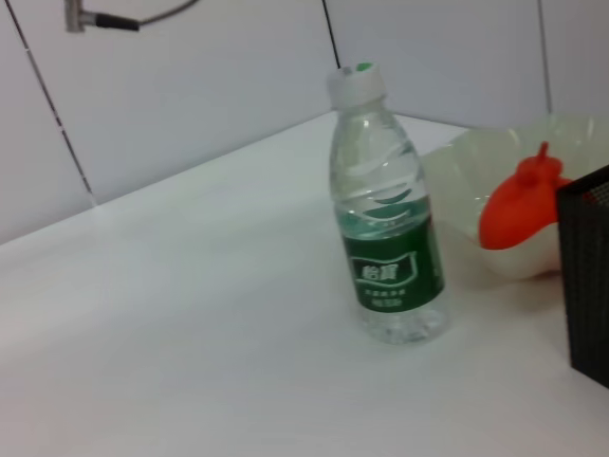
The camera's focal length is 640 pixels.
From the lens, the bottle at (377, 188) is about 38 cm away.
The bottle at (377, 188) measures 6 cm across.
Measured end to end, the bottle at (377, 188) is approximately 18 cm.
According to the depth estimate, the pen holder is 31 cm from the camera.
